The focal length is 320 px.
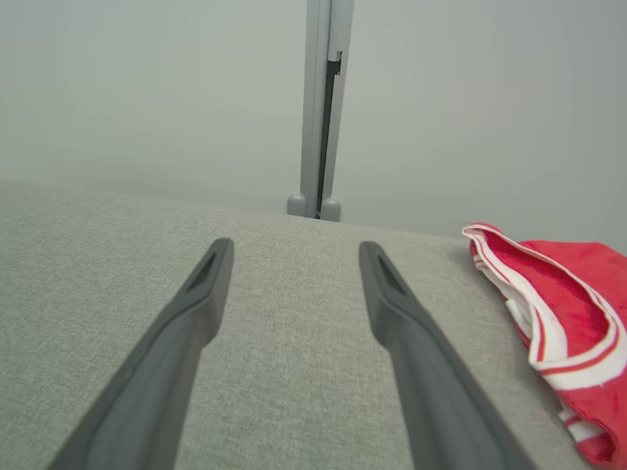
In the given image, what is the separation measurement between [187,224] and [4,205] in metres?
0.222

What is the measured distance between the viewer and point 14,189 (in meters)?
0.381

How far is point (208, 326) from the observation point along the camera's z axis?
0.081 meters

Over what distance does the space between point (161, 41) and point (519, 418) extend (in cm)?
66.9

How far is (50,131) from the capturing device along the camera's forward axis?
66.7 centimetres

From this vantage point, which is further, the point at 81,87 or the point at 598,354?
the point at 81,87

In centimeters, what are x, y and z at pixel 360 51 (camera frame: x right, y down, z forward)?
(7.3, -28.4, 48.8)

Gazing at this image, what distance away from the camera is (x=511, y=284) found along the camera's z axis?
242mm

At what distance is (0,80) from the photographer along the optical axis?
0.618m

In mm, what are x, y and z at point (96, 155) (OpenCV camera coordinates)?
(-480, -176, 679)

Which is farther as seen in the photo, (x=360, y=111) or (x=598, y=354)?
(x=360, y=111)

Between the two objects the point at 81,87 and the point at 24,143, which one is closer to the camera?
the point at 81,87

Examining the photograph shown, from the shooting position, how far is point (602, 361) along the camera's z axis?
0.187 meters

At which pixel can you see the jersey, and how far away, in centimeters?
[621,326], 21.1 centimeters

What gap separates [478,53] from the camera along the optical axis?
464 mm

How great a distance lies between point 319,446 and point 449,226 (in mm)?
550

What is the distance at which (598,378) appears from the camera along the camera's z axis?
0.179 meters

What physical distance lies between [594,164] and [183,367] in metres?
0.676
